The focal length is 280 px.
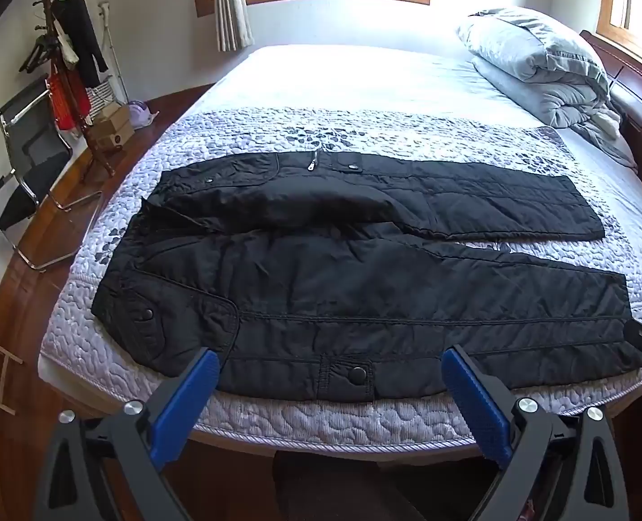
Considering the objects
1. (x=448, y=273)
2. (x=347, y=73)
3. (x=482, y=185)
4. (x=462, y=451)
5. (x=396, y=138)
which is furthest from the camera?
(x=347, y=73)

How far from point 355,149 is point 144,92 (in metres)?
2.364

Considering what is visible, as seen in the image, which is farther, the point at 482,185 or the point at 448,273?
the point at 482,185

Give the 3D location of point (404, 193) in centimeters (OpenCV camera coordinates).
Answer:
(12.9, -10.5, 40.1)

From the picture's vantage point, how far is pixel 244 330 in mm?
271

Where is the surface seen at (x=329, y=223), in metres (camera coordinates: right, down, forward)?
(0.011, -0.049, 0.361)

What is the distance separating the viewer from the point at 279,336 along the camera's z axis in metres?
0.272

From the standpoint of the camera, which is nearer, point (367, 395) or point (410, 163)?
point (367, 395)

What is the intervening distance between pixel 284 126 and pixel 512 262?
1.771 ft

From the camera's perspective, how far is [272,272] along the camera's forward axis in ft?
1.042

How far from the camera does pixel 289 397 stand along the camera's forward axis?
0.798ft

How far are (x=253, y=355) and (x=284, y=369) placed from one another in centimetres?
3.5

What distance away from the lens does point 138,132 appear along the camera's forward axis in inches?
65.60

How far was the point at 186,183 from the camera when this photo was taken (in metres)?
0.421

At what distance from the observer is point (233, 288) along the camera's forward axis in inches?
11.97

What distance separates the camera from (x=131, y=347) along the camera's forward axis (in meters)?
0.256

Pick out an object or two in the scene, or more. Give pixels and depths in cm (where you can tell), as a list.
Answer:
- purple quilted cover (331, 417): 23.5 cm
- folding chair (25, 170)
- folded grey duvet (538, 66)
- coat rack (50, 16)

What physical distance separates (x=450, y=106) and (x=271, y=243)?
71.9 cm
